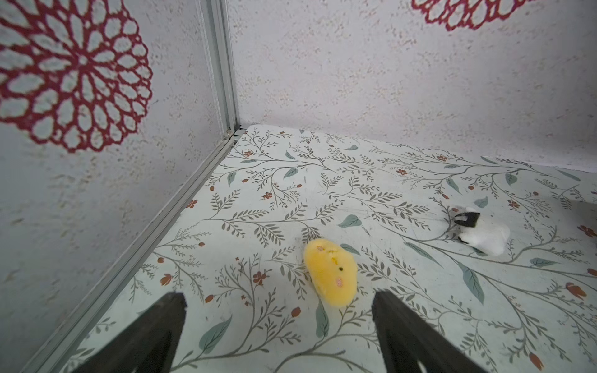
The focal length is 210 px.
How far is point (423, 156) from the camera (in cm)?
36.7
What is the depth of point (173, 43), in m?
0.317
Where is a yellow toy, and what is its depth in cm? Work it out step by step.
Location: (330, 263)
Opposite edges: (312, 280), (355, 261)
Size in pixels = sqrt((355 - 312)^2 + (280 - 261)^2) = 47 px
Real size: about 4.5 cm
Distance = focal length * real size / size in pixels = 210 * 4.5 / 47 = 20.1 cm
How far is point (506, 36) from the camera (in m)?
0.309
